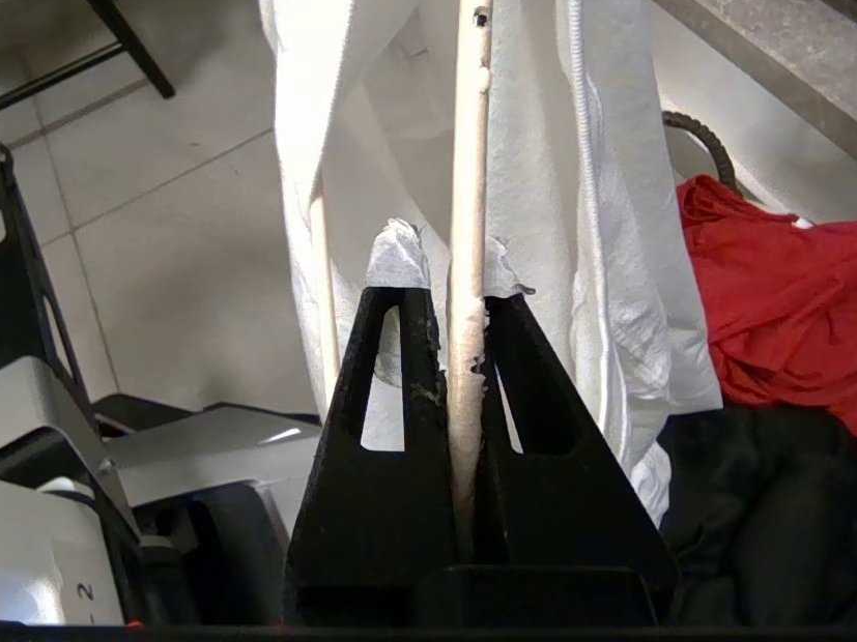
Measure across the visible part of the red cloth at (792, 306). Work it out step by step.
Actual span ≈ 13.0 cm
Edge pixels: (768, 402), (813, 227)
Span in pixels = √((813 − 768)² + (402 − 227)²) = 181 px
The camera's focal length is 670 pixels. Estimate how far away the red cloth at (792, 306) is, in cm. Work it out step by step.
Distance from the camera = focal length × actual span / span in pixels = 670 × 13.0 / 181 = 48.1 cm
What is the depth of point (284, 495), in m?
0.594
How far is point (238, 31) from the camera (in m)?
1.371
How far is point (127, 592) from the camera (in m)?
0.379
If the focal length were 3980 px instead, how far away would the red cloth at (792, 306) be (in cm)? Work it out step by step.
Distance from the camera = focal length × actual span / span in pixels = 3980 × 13.0 / 181 = 285.9 cm
